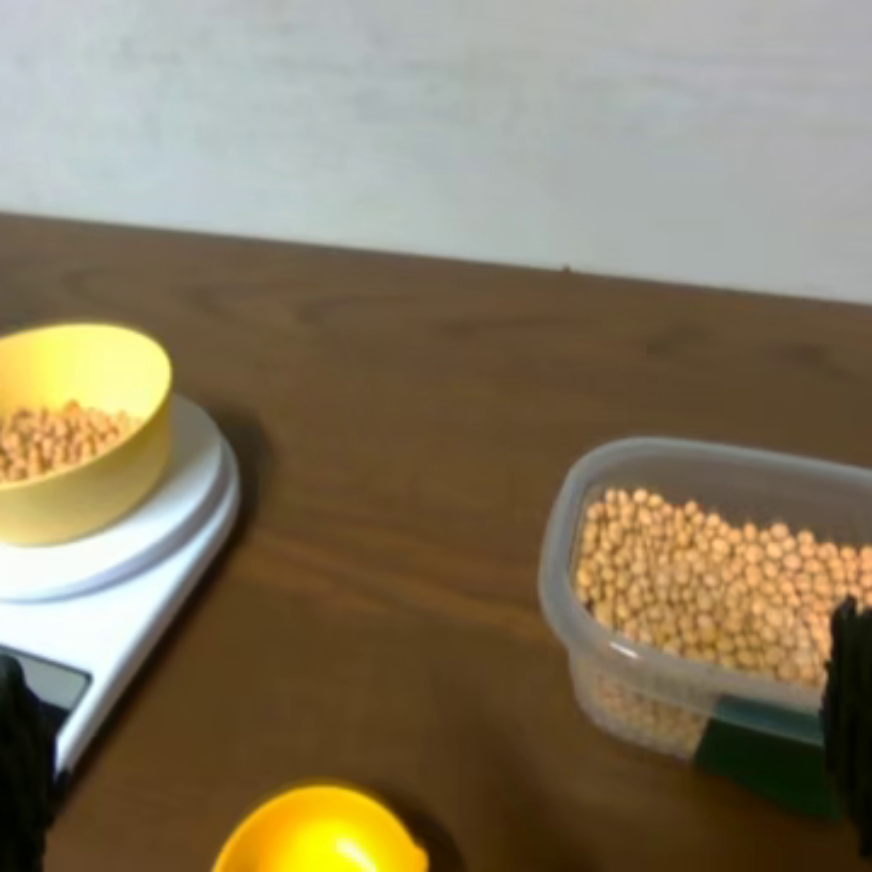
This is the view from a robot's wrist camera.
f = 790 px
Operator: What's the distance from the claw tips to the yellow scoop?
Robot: Approximately 7.1 inches.
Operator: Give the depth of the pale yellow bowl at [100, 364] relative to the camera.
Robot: 15.0 inches or so.
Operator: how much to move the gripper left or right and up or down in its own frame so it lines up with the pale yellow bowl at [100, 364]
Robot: The gripper should go 5.9 inches left and 2.3 inches down.
